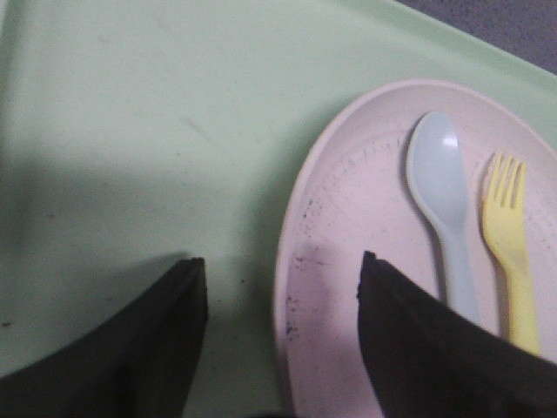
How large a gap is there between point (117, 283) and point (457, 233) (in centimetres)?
13.9

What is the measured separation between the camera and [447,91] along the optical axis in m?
0.187

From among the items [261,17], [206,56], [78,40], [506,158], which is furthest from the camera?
[506,158]

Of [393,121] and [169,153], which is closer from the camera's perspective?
[169,153]

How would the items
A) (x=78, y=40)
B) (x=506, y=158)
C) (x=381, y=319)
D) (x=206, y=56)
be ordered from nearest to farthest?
(x=381, y=319) < (x=78, y=40) < (x=206, y=56) < (x=506, y=158)

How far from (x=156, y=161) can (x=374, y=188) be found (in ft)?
0.293

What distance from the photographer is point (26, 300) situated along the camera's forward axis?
107mm

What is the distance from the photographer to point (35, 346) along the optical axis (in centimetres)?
10.5

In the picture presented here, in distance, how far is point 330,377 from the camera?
140 mm

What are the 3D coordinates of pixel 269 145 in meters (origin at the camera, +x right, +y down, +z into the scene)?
(-0.004, -0.016, 0.159)

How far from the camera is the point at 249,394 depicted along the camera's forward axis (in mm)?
127

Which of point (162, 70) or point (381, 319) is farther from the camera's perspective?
point (162, 70)

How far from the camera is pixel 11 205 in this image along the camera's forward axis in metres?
0.111

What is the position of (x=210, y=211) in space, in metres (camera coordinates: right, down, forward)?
(-0.023, 0.007, 0.139)

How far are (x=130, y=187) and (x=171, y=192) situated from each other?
0.012 meters

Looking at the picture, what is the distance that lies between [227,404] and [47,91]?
0.104m

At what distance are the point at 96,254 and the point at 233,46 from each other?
0.307ft

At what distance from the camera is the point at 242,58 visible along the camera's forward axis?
166 mm

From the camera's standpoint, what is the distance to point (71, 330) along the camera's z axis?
11.0 centimetres

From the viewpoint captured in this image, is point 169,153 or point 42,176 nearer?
point 42,176

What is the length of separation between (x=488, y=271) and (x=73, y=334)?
0.568ft

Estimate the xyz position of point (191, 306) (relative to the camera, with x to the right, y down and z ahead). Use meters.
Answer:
(-0.022, 0.029, 0.105)

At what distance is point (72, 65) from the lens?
13.2 centimetres
